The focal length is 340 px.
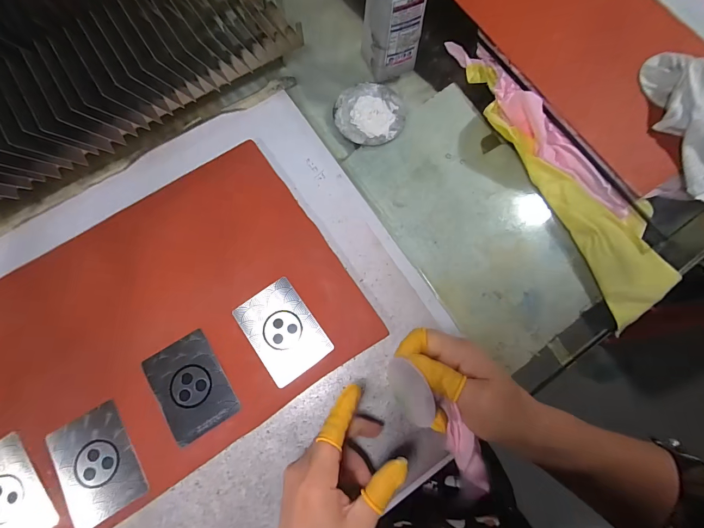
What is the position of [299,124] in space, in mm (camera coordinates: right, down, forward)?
(-62, -164, 396)

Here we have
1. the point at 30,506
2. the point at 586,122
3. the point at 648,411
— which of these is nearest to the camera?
the point at 30,506

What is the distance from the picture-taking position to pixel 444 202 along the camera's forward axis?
38.2cm

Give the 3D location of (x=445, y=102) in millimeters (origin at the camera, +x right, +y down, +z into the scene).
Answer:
(115, -200, 416)

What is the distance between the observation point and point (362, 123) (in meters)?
0.40

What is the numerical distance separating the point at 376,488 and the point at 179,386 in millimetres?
199

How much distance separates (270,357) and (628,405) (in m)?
1.30

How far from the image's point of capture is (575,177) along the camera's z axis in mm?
377

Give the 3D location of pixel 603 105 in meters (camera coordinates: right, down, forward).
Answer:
(0.295, -0.186, 0.395)

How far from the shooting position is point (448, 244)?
36.9cm

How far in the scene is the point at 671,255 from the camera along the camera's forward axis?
0.38 metres

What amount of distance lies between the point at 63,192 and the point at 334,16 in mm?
399

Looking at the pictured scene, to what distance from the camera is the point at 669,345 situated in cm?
112.1

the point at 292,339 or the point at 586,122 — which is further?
the point at 586,122

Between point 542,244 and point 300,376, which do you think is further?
point 542,244

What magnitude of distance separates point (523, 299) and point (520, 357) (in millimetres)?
60

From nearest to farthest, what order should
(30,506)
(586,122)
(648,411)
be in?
1. (30,506)
2. (586,122)
3. (648,411)

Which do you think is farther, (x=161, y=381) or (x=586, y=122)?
(x=586, y=122)

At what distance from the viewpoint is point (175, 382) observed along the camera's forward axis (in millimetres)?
312

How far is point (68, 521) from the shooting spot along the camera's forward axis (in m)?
0.28

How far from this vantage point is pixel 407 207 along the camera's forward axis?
37.7 cm

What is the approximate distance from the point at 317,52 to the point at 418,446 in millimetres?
473

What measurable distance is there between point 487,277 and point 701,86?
289 mm
